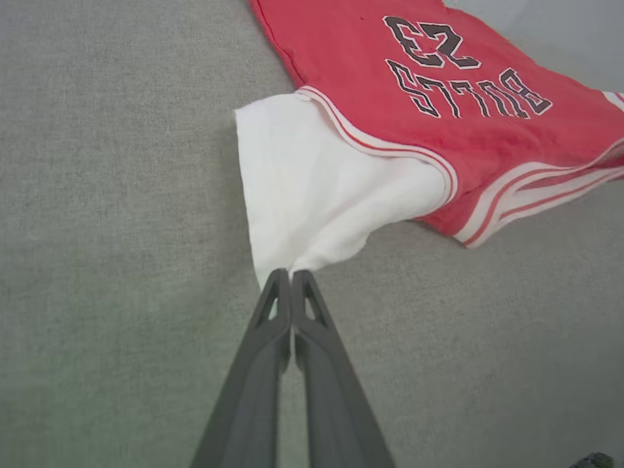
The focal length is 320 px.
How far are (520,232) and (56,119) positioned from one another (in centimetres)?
30.6

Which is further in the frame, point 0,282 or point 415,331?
point 415,331

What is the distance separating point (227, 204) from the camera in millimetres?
172

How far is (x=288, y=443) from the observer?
0.144m

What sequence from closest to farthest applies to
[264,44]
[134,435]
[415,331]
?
[134,435]
[415,331]
[264,44]

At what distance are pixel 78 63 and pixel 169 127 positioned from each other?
7.4 centimetres

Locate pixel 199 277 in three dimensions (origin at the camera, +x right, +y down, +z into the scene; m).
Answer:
(-0.055, 0.021, 0.154)

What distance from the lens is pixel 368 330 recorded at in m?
0.175

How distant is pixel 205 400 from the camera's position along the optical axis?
13.7 cm

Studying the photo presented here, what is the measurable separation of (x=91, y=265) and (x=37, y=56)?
144mm

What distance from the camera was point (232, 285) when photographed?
0.158m

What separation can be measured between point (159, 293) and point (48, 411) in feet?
0.198

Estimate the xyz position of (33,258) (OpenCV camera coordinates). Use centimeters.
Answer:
(-12.4, 1.1, 13.3)

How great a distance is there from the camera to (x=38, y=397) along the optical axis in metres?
0.118

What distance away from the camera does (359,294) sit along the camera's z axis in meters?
0.180

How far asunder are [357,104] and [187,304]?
156mm

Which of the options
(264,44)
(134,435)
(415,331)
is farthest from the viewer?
(264,44)

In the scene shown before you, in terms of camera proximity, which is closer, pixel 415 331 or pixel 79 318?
pixel 79 318

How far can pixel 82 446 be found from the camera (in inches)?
4.63

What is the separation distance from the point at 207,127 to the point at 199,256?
84 mm

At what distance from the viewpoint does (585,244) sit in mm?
248

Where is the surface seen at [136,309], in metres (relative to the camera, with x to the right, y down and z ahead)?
(-0.078, 0.034, 0.139)

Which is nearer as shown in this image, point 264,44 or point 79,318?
point 79,318
